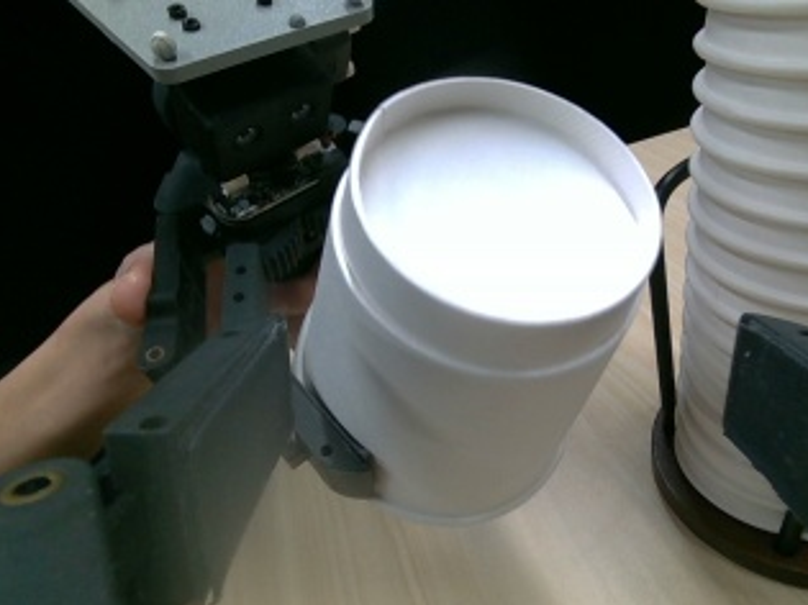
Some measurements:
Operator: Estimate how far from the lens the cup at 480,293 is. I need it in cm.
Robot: 9.8
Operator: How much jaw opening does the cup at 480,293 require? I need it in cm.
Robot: 5.9
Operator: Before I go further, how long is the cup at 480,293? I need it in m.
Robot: 0.104
